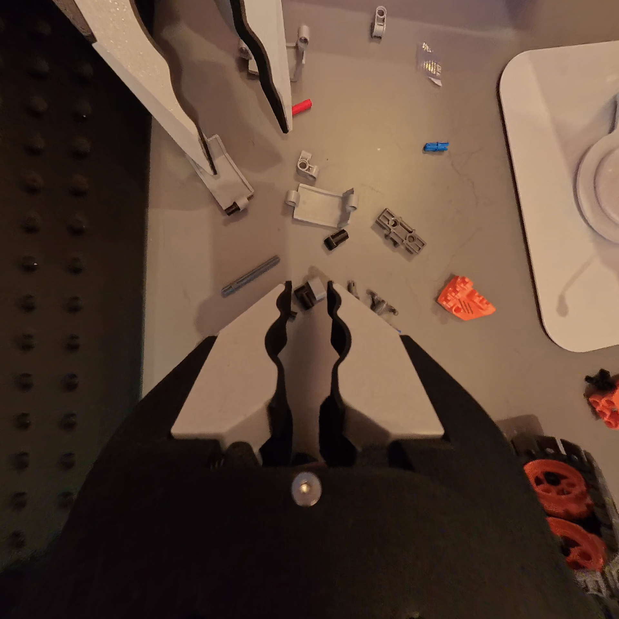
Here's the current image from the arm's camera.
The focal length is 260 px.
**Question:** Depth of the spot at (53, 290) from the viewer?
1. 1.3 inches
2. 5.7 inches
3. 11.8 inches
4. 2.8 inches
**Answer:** 2. 5.7 inches

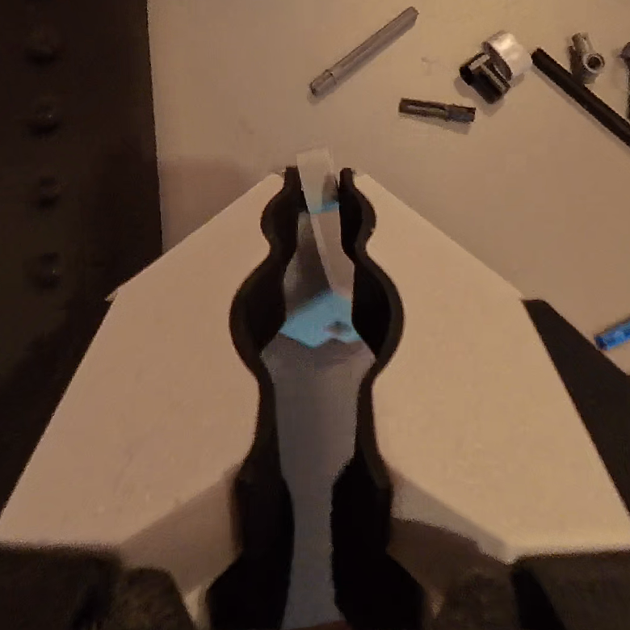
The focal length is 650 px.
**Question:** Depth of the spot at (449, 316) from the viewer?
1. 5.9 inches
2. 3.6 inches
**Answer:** 2. 3.6 inches

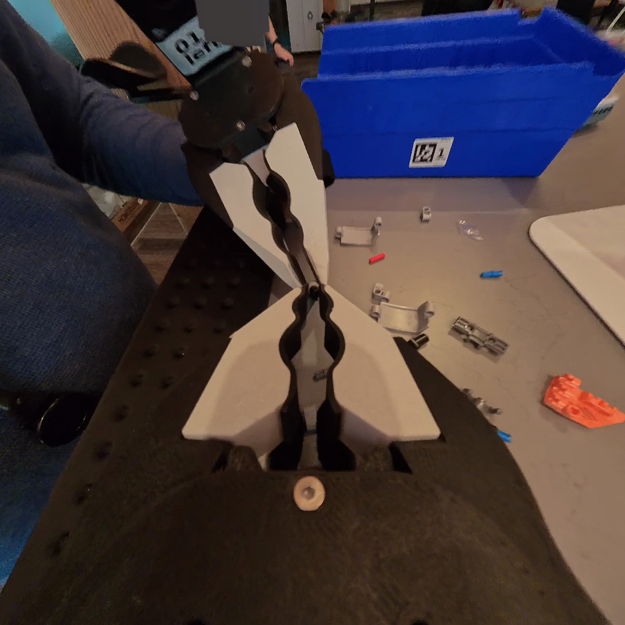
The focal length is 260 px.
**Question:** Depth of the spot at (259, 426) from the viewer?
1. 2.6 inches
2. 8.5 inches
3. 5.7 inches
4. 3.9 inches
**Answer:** 1. 2.6 inches

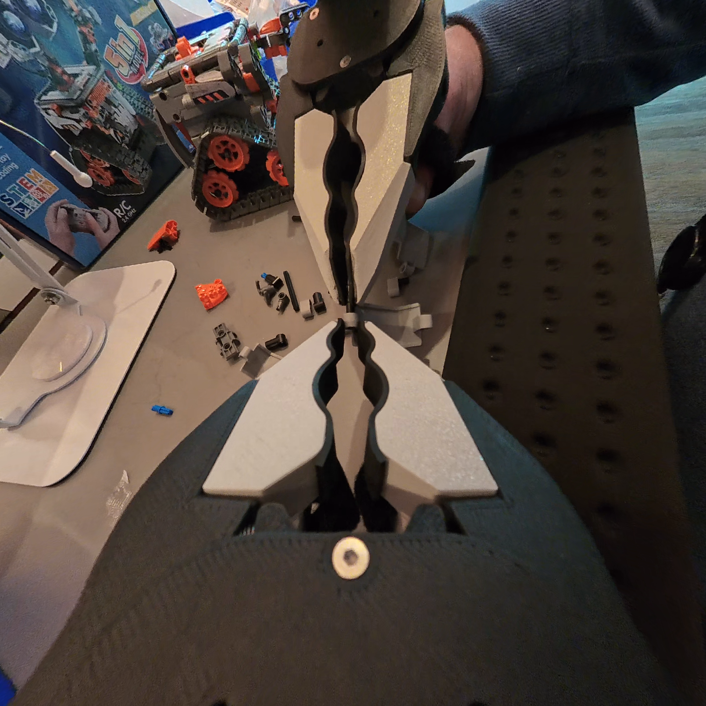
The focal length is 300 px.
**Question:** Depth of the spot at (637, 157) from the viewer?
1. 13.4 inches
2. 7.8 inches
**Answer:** 2. 7.8 inches

